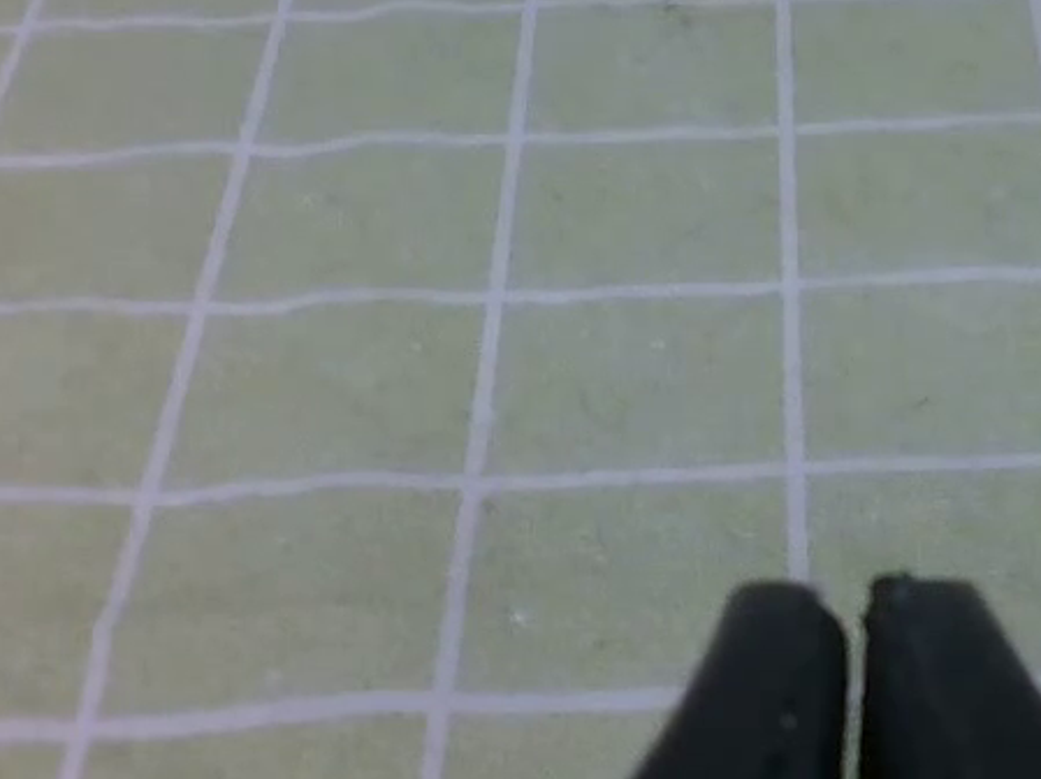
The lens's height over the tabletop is 23.0 cm.
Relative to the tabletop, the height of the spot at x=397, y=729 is 0.0 cm.
